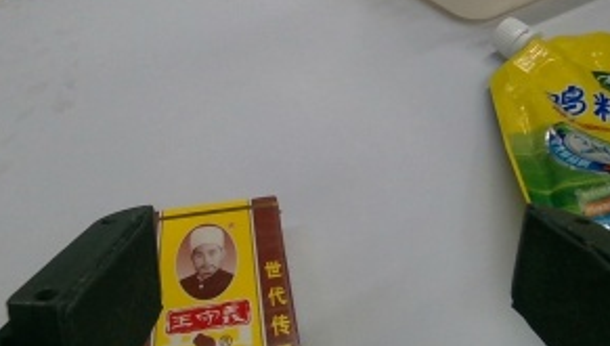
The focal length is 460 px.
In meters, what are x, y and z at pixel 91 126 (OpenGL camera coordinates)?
(-0.122, 0.026, -0.257)

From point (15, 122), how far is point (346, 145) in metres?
0.193

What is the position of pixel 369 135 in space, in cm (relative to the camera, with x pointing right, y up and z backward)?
(3.4, 2.0, -24.5)

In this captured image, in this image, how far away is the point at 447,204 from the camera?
0.690 feet

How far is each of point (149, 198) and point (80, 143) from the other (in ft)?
0.207

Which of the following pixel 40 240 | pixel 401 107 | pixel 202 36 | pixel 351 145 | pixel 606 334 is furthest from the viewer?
pixel 202 36

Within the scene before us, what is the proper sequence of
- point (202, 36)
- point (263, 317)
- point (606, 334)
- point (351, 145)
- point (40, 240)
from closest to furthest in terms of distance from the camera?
point (606, 334) < point (263, 317) < point (40, 240) < point (351, 145) < point (202, 36)

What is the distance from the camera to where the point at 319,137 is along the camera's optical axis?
24.5cm

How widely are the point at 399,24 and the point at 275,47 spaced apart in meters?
0.088

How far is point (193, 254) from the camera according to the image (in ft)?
0.546

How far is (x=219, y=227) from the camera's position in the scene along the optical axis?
17.5cm

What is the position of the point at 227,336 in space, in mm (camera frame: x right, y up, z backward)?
(-25, -53, -143)

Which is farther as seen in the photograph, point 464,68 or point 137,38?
point 137,38

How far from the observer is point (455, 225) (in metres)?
0.202

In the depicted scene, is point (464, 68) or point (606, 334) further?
point (464, 68)

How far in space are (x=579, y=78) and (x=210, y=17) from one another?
24.2cm

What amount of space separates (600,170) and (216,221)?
154 millimetres

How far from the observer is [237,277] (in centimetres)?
15.9

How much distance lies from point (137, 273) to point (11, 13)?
367 mm

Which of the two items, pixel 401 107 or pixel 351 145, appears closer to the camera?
pixel 351 145

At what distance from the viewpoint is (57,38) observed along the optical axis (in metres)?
0.326

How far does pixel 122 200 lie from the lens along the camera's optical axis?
21.7 centimetres

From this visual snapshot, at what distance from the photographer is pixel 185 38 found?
12.58 inches
